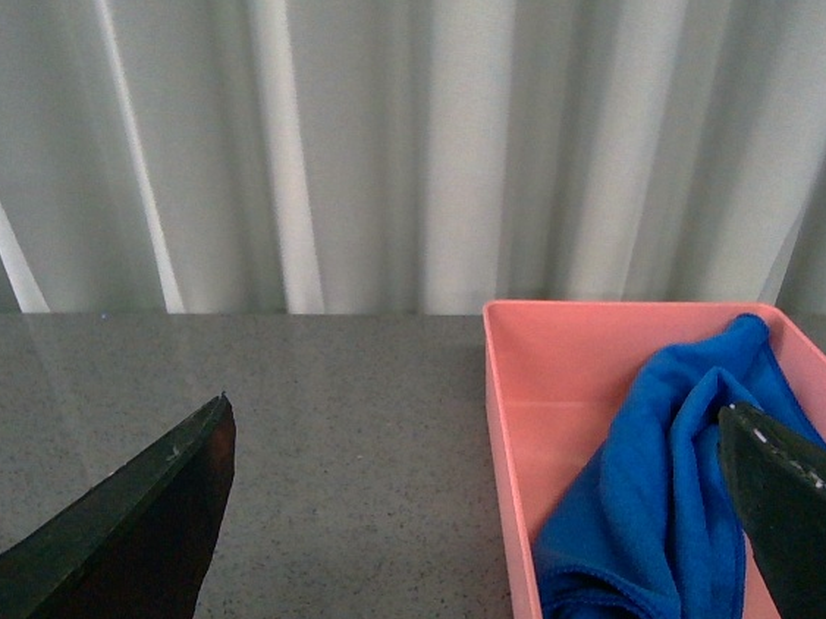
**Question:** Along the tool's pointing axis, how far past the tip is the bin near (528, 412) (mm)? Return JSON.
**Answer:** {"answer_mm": 320}

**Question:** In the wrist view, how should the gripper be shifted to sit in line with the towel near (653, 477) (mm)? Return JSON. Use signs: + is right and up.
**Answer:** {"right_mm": 147, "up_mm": -232}

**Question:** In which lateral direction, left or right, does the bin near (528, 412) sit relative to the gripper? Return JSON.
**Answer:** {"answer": "right"}

